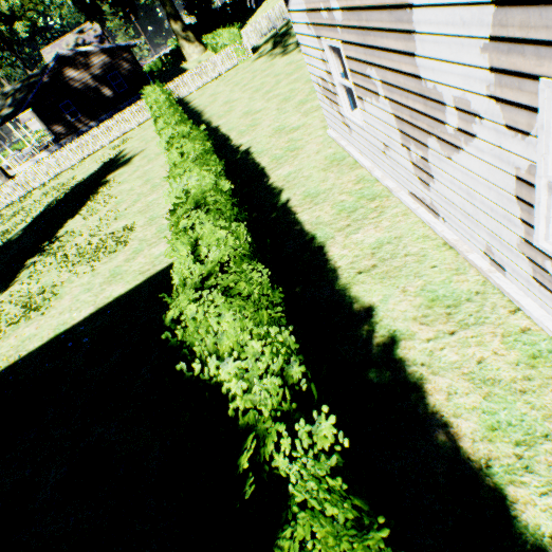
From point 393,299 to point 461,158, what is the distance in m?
2.03

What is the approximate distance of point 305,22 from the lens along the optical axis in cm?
650

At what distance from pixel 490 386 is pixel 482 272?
1452 millimetres

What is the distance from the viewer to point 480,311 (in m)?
4.21

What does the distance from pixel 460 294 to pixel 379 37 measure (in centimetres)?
341

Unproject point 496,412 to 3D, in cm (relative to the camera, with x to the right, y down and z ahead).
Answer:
(216, 133, 348)

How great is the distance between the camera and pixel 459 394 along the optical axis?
3.72m

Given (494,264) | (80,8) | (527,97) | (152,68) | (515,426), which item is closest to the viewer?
(527,97)

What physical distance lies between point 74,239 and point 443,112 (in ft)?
42.8

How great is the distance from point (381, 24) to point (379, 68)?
66 cm

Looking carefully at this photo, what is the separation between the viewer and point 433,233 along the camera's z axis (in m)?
5.34

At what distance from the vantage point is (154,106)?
14.4m

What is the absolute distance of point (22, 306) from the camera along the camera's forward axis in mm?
10147

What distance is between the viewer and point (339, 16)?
15.7 feet

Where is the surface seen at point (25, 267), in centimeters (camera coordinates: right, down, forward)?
(-960, -38, 1277)

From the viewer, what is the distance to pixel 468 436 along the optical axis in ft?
11.3

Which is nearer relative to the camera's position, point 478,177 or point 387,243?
point 478,177

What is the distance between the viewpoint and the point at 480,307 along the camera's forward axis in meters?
4.24

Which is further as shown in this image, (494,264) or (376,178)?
(376,178)

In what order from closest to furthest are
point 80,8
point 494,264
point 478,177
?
point 478,177, point 494,264, point 80,8

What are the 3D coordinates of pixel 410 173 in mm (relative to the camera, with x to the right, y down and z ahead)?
(2122, -1624, 5275)

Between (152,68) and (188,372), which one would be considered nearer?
(188,372)

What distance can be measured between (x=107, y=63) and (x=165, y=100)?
19865 mm
